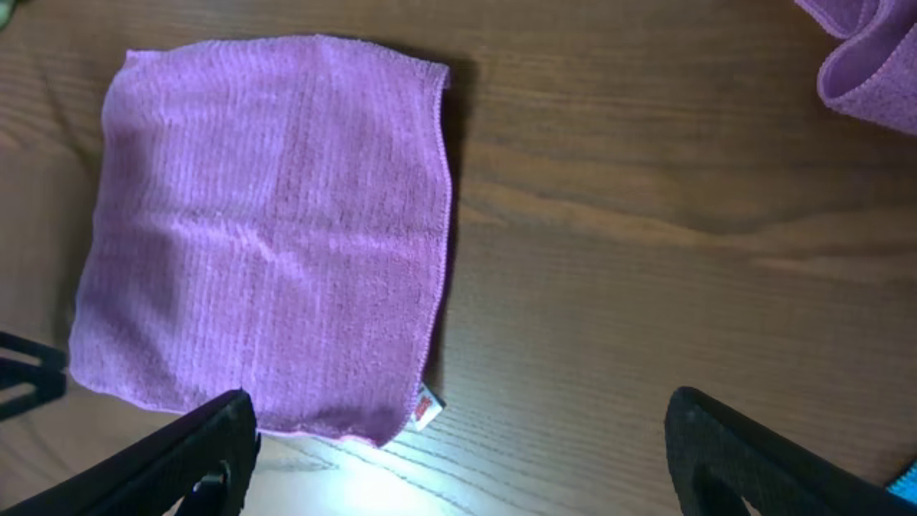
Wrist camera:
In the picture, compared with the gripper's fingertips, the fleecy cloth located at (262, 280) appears higher.
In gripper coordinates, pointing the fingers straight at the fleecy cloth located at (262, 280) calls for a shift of 139 mm to the left and 83 mm down.
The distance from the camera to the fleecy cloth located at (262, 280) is 333 mm.
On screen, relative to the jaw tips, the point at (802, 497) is lower.
